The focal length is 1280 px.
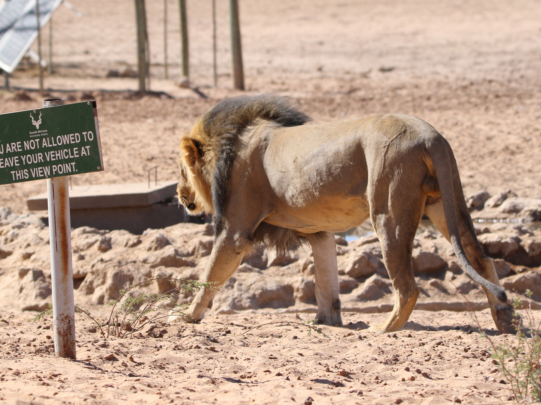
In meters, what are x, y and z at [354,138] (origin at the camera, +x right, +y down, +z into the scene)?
(0.59, -0.45, 9.02)

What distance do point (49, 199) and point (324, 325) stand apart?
354 cm

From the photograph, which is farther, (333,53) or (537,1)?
(537,1)

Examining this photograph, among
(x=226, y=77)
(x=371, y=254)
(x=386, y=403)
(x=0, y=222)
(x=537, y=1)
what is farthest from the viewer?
(x=537, y=1)

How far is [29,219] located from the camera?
15.3 metres

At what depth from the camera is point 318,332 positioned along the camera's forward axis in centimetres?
927

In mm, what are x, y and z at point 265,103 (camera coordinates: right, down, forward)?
(-39, -826, 10719)

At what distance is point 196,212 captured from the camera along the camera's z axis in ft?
39.0

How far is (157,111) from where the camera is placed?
29.2m

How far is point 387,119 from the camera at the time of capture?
887cm

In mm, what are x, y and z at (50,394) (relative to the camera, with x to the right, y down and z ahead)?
(-1089, 955, 6372)

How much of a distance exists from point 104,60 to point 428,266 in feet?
115

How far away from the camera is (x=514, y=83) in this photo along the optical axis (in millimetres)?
34401

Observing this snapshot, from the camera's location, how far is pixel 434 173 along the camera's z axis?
860 cm

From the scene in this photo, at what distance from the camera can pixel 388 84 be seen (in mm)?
35466

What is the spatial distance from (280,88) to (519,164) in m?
13.6

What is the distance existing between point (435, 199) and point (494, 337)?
108cm

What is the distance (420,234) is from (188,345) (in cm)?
732

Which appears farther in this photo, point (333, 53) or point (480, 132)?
point (333, 53)

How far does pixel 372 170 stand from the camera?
872 centimetres

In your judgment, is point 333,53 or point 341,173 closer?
point 341,173

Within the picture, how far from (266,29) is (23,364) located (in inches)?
1965

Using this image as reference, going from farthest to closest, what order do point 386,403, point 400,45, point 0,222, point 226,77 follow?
point 400,45 → point 226,77 → point 0,222 → point 386,403
